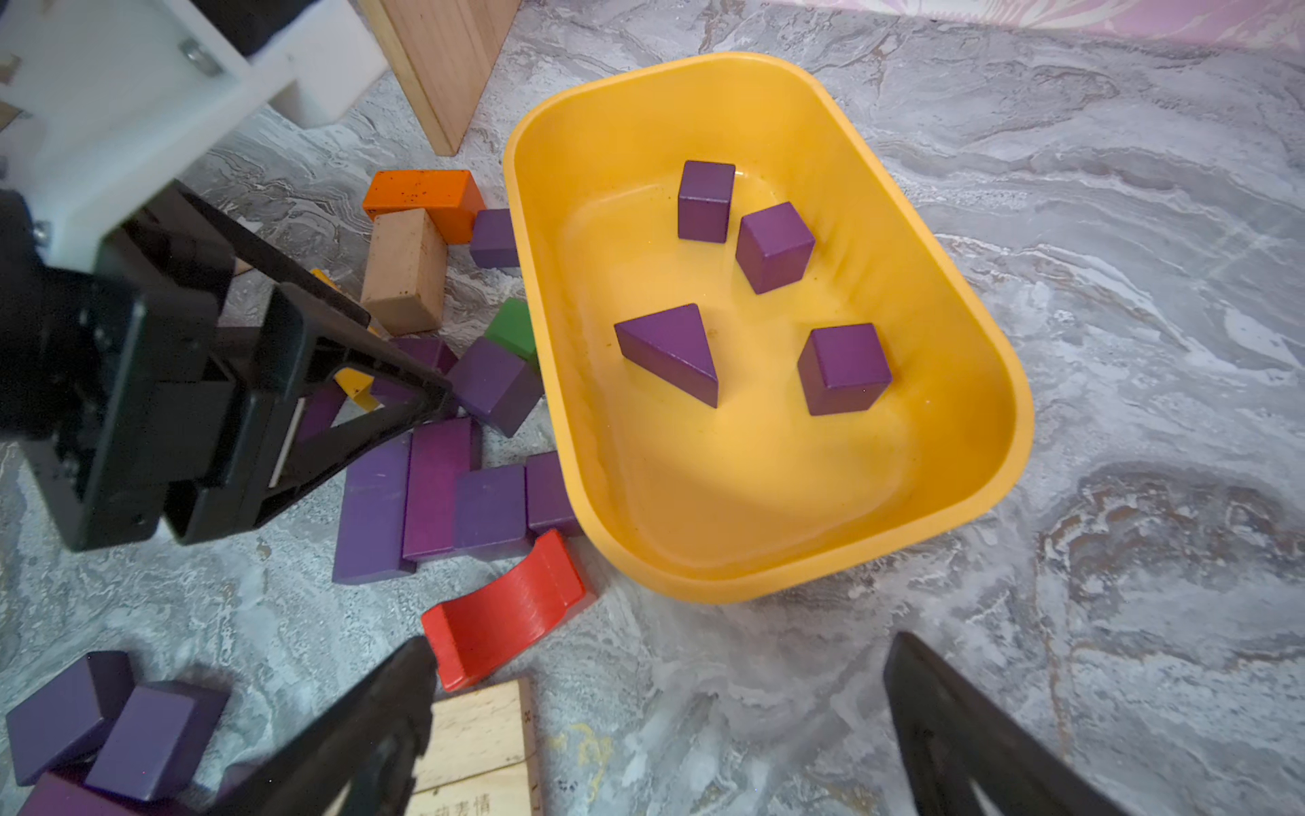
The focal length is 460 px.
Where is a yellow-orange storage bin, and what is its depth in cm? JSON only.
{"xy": [750, 497], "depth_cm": 20.9}
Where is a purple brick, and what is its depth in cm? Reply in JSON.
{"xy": [777, 242], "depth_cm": 23.5}
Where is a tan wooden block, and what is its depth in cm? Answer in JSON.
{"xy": [410, 253], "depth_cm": 24.9}
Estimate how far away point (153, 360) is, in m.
0.10
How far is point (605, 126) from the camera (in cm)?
25.6
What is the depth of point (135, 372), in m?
0.10
